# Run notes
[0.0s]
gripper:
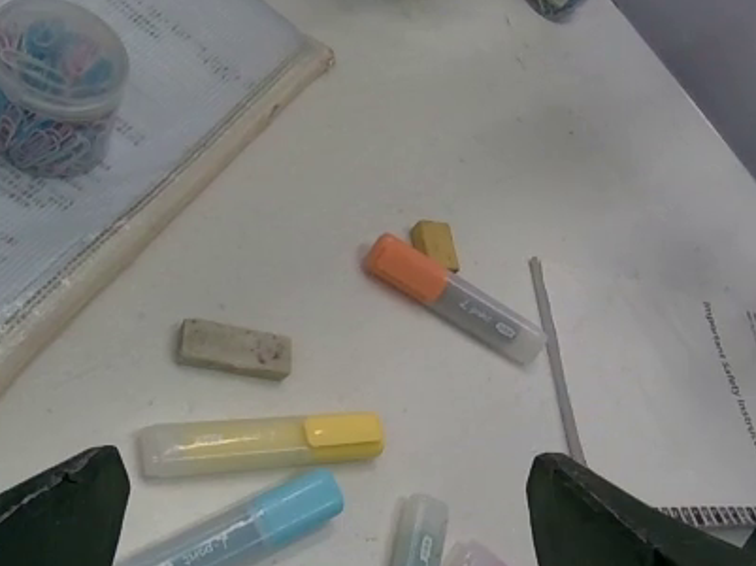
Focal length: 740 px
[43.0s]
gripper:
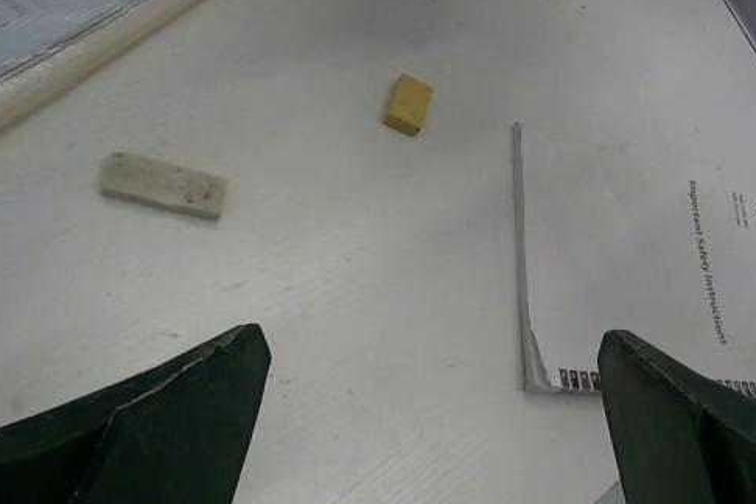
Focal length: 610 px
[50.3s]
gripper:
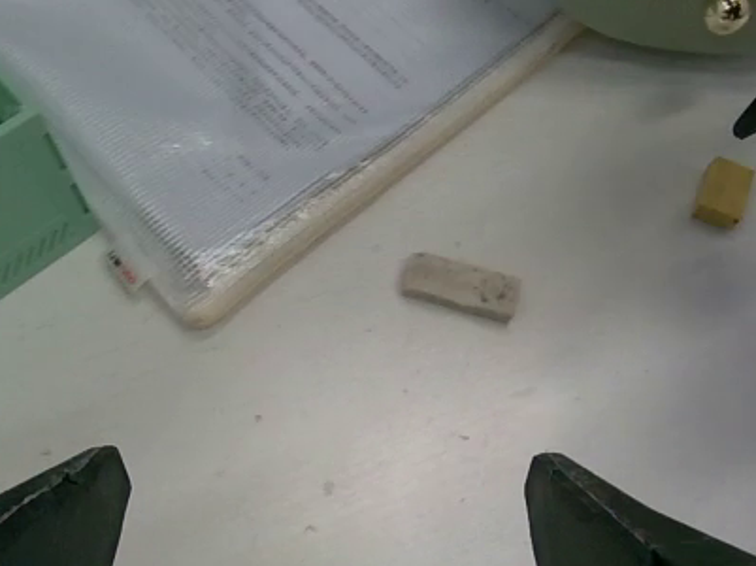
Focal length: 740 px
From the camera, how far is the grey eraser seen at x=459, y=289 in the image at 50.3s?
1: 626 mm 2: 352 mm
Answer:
2: 352 mm
